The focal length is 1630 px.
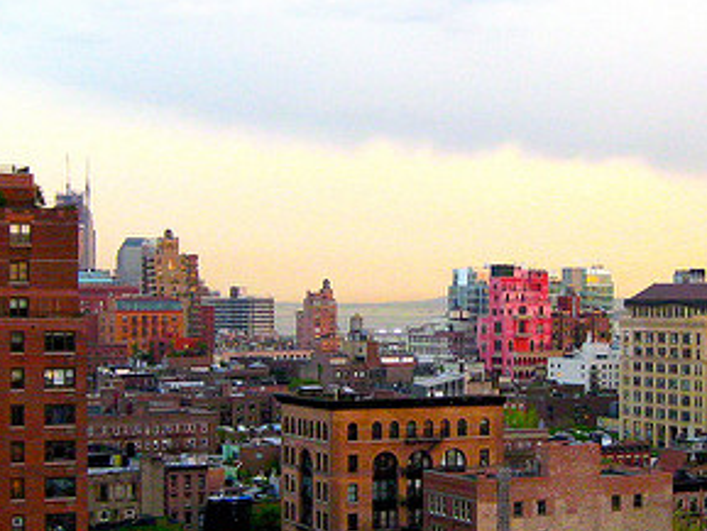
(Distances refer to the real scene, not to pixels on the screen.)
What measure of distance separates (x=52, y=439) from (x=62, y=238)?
32.0 feet

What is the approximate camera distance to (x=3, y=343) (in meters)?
78.6

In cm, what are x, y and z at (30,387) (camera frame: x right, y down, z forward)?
(-1523, 584, 7887)

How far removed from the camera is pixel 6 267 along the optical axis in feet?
261

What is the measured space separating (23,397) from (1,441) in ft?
7.51

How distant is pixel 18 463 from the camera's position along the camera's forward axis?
7835 cm

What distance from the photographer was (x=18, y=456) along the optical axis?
7836cm

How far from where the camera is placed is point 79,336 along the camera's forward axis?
7995cm

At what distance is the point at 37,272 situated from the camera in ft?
264

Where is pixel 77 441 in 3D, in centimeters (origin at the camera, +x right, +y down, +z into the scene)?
(-1313, 844, 7907)

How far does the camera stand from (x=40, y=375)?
79.1 meters

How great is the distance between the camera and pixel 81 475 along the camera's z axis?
7874 centimetres

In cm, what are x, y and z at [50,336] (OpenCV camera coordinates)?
(-1441, 342, 7945)

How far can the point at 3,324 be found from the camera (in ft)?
258
